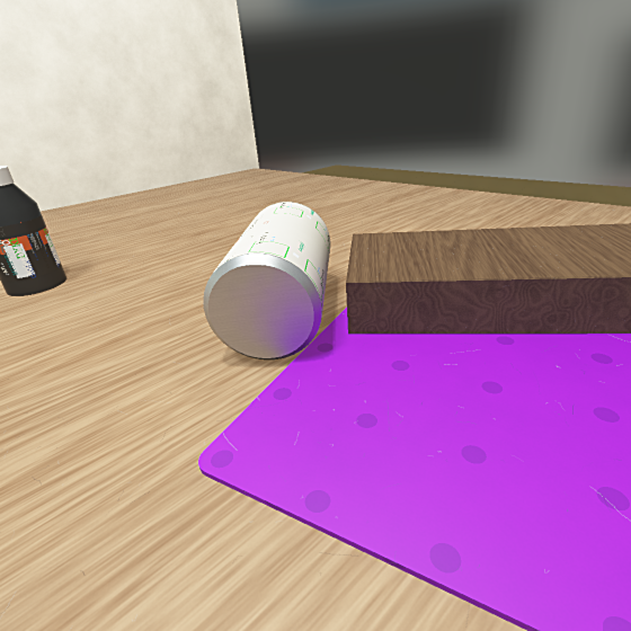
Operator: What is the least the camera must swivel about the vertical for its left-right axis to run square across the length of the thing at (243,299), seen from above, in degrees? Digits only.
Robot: 7
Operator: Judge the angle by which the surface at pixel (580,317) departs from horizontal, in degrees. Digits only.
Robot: 90
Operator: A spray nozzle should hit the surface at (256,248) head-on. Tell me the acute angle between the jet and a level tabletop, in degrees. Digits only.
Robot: 89
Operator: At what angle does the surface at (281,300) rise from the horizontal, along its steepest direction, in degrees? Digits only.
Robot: 90
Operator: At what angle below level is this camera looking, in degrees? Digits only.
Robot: 28
